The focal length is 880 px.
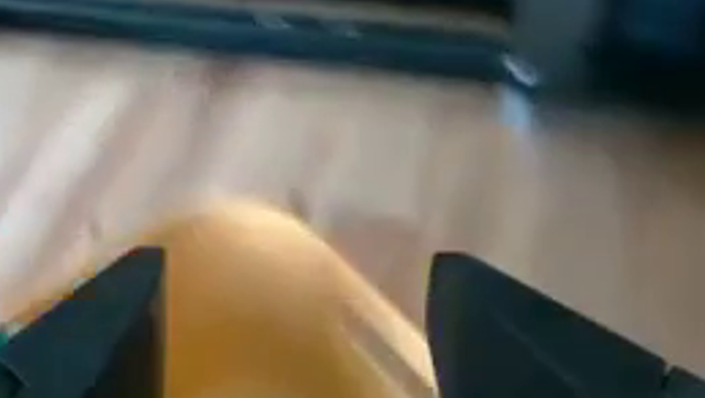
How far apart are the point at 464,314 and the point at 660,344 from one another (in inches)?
9.60

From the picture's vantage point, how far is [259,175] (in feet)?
1.28

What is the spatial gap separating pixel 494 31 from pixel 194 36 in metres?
0.15

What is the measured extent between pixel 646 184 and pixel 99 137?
245 mm

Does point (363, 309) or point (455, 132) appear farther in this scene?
point (455, 132)

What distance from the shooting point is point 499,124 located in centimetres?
40.3

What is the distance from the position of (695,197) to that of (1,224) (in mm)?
291

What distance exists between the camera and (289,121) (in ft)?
1.36

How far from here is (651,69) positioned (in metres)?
0.39

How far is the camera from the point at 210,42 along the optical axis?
1.492ft

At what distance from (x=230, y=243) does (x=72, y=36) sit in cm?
25.9

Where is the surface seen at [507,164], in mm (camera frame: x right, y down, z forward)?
(64, -15, 385)

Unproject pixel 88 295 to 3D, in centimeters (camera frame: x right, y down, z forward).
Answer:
(-2.7, 1.0, 8.7)

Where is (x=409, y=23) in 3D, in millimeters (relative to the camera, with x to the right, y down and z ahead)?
(27, -87, 438)

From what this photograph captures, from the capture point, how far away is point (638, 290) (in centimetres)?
33.6

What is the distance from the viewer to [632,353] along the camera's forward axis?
0.08 metres

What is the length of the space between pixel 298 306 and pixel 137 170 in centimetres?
14.8

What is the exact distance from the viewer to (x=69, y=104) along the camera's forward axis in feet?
1.44

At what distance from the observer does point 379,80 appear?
43.0 cm
